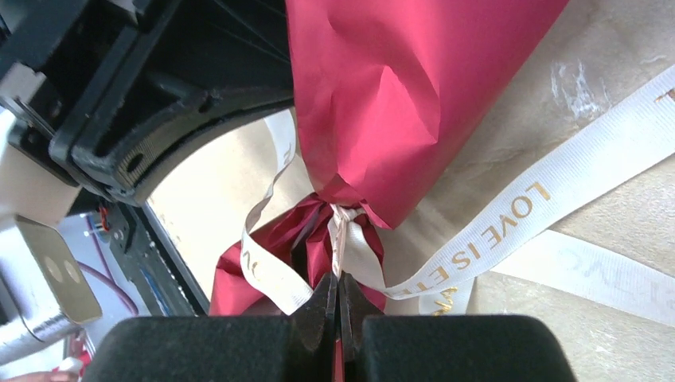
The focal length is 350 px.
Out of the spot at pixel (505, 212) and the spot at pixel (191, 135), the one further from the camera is the spot at pixel (505, 212).
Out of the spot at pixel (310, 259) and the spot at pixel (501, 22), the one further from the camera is the spot at pixel (310, 259).
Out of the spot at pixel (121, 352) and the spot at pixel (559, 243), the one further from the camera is the spot at pixel (559, 243).
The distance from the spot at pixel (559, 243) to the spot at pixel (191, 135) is 6 in.
